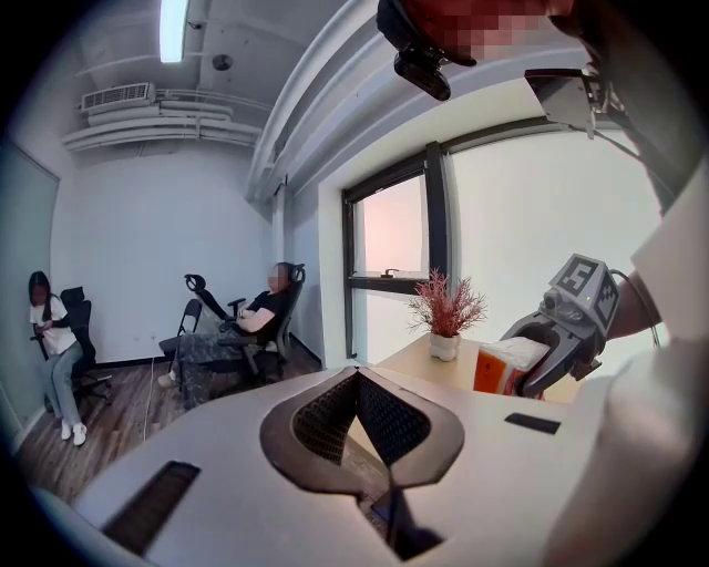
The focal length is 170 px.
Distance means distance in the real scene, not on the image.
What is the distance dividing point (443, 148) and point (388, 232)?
0.694m

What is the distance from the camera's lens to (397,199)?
3.792ft

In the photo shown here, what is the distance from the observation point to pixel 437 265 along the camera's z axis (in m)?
0.897

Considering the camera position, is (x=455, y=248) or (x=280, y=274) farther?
(x=280, y=274)

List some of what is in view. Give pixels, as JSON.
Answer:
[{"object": "tissue pack", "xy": [504, 360]}]

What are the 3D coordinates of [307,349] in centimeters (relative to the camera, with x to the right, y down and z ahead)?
(-57.5, 79.0, 197.5)

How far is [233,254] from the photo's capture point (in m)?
1.823

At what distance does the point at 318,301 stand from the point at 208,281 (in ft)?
4.703

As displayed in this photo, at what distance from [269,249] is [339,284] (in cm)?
124.0

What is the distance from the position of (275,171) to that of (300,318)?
5.394 feet

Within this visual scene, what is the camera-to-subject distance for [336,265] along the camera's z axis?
1.541 metres

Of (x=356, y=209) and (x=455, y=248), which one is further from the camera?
(x=356, y=209)

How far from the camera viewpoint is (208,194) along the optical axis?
5.007 feet

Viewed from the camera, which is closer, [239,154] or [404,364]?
[404,364]

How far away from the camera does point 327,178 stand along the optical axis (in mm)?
1255

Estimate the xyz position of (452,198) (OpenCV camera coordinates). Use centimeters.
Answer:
(58.3, -51.6, 84.0)

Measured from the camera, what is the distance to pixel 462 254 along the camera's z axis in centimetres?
86.9

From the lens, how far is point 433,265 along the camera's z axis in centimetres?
91.5
